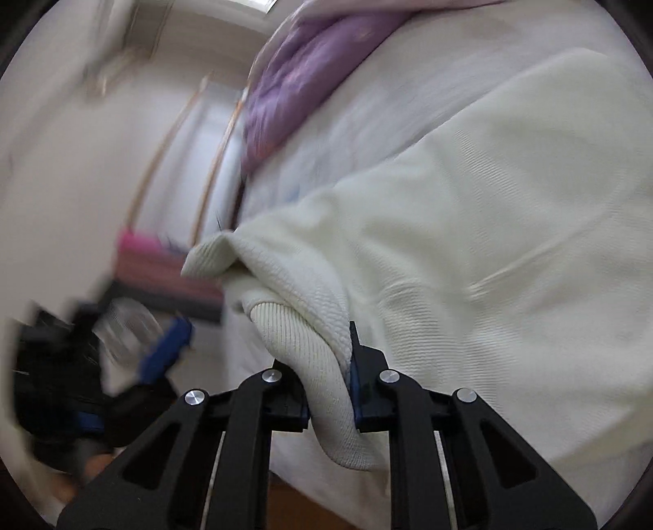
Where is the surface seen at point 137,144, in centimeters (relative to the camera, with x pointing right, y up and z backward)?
(-173.3, 112.8, -163.0)

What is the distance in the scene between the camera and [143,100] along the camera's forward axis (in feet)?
5.660

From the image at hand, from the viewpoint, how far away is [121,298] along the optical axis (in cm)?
100.1

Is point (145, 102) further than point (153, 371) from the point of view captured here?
Yes

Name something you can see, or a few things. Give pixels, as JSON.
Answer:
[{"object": "garment", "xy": [469, 244]}]

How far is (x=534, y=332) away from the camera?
0.403 ft

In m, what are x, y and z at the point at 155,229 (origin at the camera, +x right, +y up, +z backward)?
(-1.299, 0.279, -1.595)

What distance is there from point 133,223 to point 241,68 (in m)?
2.466

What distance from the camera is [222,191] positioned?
1.980 m

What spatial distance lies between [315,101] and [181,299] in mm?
1191

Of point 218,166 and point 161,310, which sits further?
point 218,166

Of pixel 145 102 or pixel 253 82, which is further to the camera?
pixel 145 102

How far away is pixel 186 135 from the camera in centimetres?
197.2

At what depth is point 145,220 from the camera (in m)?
1.553

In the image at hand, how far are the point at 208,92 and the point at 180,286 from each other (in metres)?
2.152

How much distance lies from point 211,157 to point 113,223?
1136 millimetres

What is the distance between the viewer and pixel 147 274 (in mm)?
1168

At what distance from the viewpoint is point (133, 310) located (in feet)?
3.303
